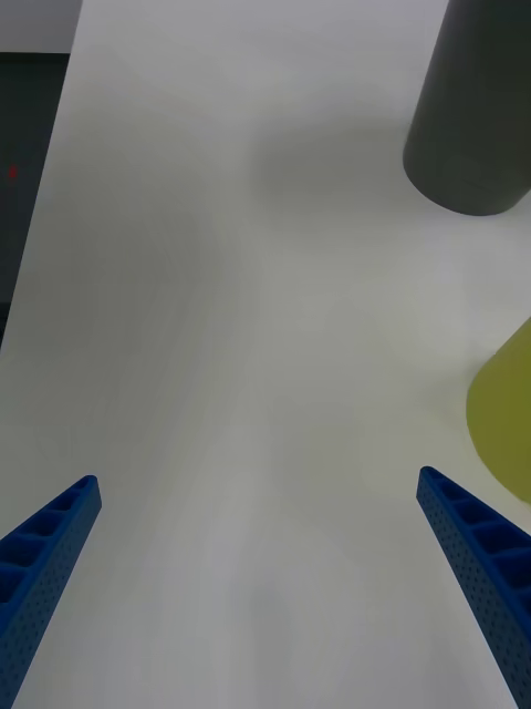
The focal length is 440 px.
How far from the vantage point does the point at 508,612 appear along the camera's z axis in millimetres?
108

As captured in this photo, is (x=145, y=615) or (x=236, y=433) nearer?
(x=145, y=615)

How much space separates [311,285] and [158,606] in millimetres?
313

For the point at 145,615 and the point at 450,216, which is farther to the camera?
the point at 450,216

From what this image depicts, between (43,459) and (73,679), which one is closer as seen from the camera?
(73,679)

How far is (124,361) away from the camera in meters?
0.39

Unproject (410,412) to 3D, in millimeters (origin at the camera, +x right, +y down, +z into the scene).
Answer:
(138, 50, 399)

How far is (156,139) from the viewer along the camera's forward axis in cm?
50.5

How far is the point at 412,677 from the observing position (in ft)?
1.04

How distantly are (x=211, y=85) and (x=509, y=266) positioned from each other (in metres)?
0.43

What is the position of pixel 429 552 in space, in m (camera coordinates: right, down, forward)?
(0.138, 0.159, 0.352)

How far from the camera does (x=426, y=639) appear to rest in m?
0.33

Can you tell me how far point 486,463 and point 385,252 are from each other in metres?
0.24

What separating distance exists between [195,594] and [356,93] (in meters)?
0.61

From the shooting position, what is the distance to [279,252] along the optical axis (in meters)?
0.46

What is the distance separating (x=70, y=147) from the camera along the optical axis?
1.587ft

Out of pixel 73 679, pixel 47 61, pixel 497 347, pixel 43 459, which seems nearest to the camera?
pixel 73 679

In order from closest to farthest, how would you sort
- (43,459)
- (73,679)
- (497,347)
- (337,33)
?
1. (73,679)
2. (43,459)
3. (497,347)
4. (337,33)

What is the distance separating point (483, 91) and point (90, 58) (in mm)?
478

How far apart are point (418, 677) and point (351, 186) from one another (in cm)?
47.6

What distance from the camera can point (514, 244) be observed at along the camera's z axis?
19.81 inches

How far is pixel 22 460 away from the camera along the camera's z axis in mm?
338

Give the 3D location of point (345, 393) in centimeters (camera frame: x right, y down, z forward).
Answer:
(7.7, 3.3, 39.8)
